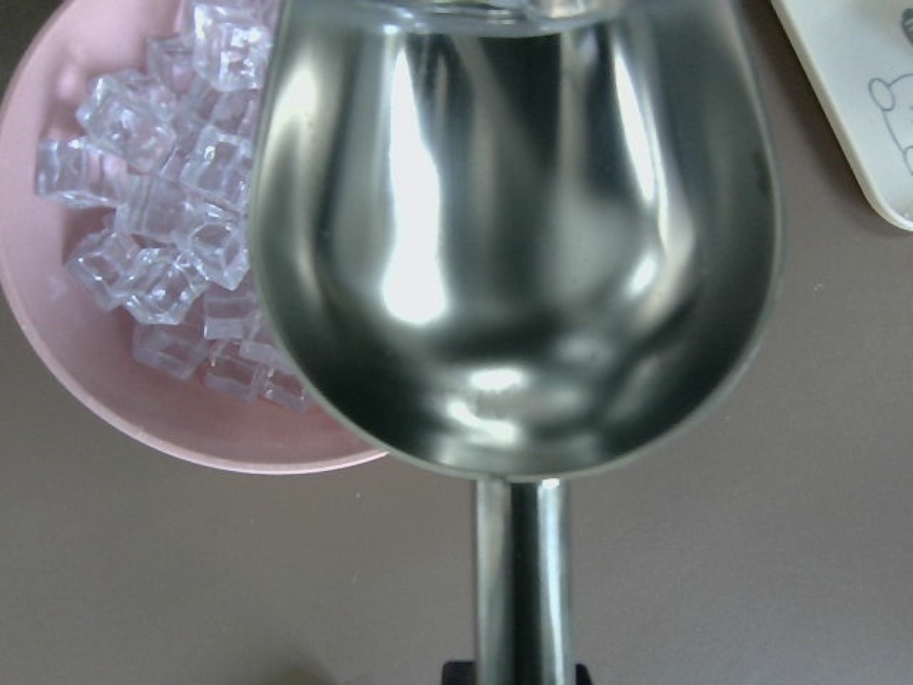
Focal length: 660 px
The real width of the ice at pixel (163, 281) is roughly 0.03m.
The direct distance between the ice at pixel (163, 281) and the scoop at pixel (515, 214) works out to 0.18m.
